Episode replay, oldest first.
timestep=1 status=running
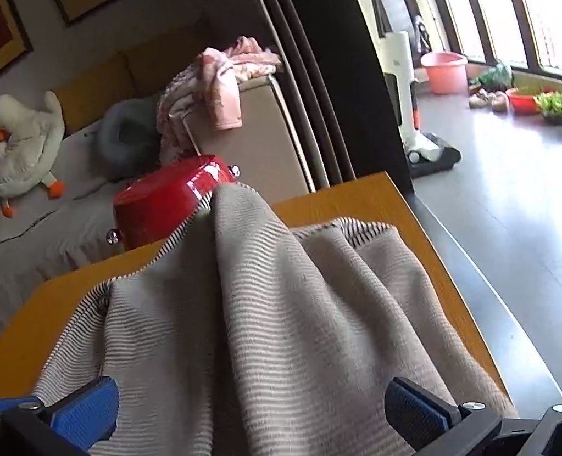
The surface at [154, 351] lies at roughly twenty-seven centimetres from the camera.
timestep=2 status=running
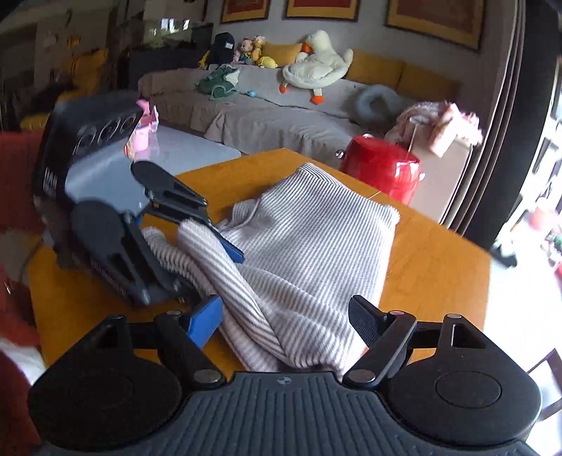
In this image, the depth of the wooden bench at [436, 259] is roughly thirty-five centimetres.
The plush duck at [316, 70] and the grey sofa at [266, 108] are forty-nine centimetres apart.
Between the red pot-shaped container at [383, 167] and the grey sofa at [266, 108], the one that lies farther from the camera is the grey sofa.
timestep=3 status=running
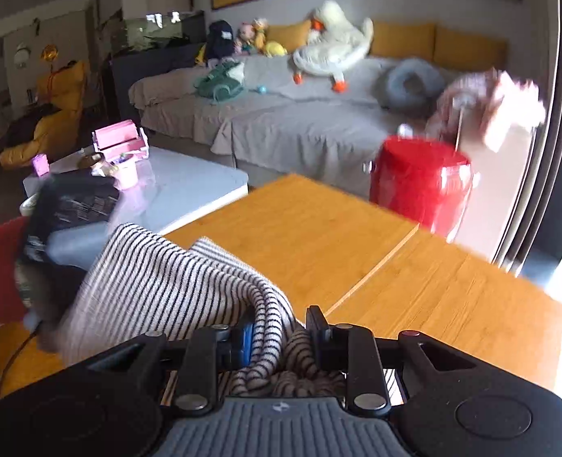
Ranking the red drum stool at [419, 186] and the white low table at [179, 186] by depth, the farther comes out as the white low table.
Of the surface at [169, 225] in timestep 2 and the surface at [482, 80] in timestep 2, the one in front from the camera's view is the surface at [169, 225] in timestep 2.
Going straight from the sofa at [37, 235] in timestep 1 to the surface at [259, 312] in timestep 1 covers one hundred thirty-six centimetres.
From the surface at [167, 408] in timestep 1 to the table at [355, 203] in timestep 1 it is twenty-nine centimetres.
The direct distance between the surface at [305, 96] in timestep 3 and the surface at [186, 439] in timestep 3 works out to one hundred eighty-nine centimetres.
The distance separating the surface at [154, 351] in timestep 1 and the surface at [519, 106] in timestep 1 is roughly two hundred sixty-three centimetres.
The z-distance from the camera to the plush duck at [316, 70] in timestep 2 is one hundred fifty-two centimetres.
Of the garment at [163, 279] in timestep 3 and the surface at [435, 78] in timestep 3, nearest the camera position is the garment at [163, 279] in timestep 3.
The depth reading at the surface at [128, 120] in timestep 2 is sixteen centimetres.
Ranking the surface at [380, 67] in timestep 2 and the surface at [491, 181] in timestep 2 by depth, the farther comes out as the surface at [380, 67] in timestep 2.
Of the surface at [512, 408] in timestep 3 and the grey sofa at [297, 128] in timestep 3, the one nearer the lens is the surface at [512, 408] in timestep 3.
